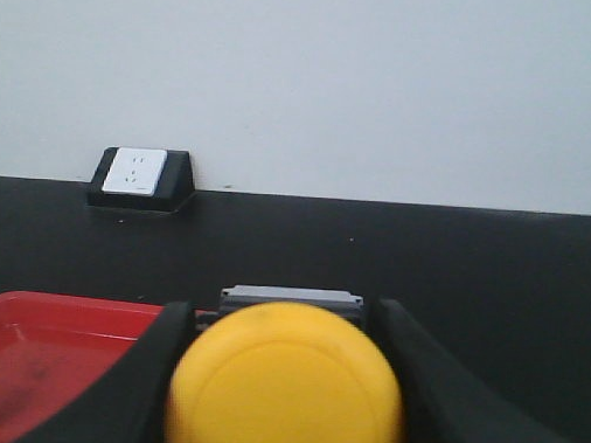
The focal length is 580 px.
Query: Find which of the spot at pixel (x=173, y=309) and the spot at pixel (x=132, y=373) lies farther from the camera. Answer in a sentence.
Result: In terms of distance to the camera, between the spot at pixel (x=173, y=309) and the spot at pixel (x=132, y=373) the larger belongs to the spot at pixel (x=173, y=309).
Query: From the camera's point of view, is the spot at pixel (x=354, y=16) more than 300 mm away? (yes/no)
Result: yes
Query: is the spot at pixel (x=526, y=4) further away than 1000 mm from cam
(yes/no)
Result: no
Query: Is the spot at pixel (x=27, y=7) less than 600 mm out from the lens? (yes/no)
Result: no
